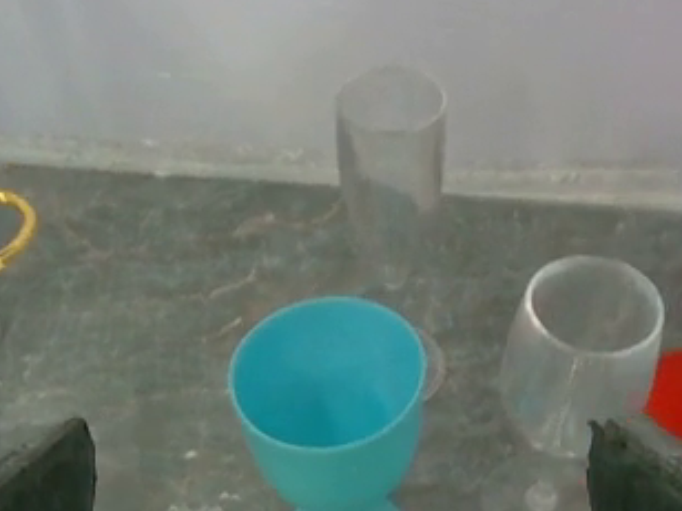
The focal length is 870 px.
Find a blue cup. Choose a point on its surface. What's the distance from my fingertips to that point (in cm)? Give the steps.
Where the fingertips would meet: pixel (336, 448), depth ≈ 14.9 cm
Blue cup: pixel (331, 370), depth ≈ 42.0 cm
Ahead = object depth − fingertip depth = 42.0 − 14.9 = 27.1 cm
Right of the fingertips ≈ -0.6 cm
Down from the fingertips ≈ -0.7 cm
Total distance = √(ahead² + right² + down²) = √(27.1² + (-0.6)² + (-0.7)²) = 27.1 cm
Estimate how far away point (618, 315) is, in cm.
38.8
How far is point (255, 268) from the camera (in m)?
0.638
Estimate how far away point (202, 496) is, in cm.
51.9
